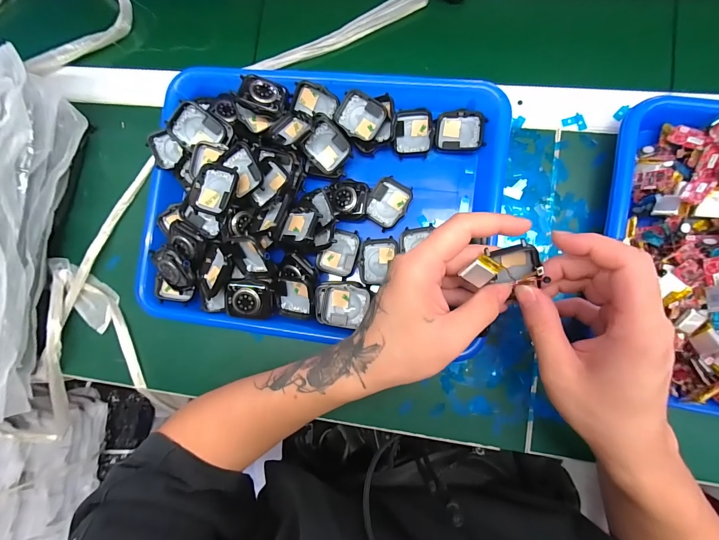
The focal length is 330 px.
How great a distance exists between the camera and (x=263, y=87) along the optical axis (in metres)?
0.309

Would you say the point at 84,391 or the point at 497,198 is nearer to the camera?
the point at 497,198

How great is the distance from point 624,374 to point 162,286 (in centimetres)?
37.0

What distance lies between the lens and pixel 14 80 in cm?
29.9

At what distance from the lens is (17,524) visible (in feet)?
2.277

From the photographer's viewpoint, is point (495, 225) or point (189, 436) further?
point (189, 436)

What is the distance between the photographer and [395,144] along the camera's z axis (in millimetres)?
322

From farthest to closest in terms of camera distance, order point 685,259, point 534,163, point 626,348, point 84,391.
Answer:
1. point 84,391
2. point 534,163
3. point 685,259
4. point 626,348

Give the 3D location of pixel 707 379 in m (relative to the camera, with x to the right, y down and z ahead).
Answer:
(0.258, 0.081, 0.248)

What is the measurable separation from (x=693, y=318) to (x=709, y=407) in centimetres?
6.9

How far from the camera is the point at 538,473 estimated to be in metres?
0.422

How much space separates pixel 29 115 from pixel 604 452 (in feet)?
1.741

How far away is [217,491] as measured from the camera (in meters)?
0.279

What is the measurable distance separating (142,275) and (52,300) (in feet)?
0.369

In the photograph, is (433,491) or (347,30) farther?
(347,30)

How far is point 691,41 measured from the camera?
46.4 cm

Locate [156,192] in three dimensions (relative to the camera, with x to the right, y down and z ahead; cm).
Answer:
(-20.0, -7.6, 32.9)

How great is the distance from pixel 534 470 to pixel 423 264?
0.380 meters

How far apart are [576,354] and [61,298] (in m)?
0.471

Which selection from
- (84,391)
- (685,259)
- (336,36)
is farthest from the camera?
(84,391)

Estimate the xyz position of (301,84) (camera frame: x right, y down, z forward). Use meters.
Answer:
(-0.054, -0.174, 0.314)

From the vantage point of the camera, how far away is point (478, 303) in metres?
0.218

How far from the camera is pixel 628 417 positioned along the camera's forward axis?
19.0 cm
